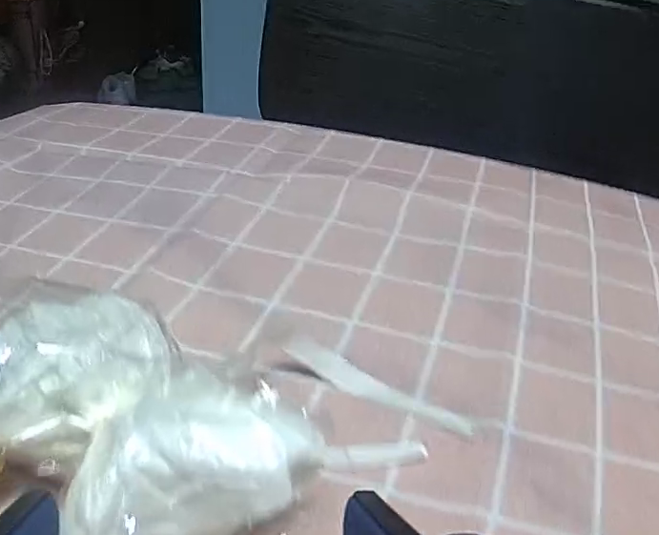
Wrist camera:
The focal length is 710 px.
Question: Out of point (192, 9) and point (413, 494), which is closer in?
Answer: Point (413, 494)

Question: Between point (195, 126) and point (238, 488), which is further from where the shot was taken?
Answer: Point (195, 126)

Question: Checking: how far is point (192, 9) from point (276, 471)?
Answer: 135.8 in

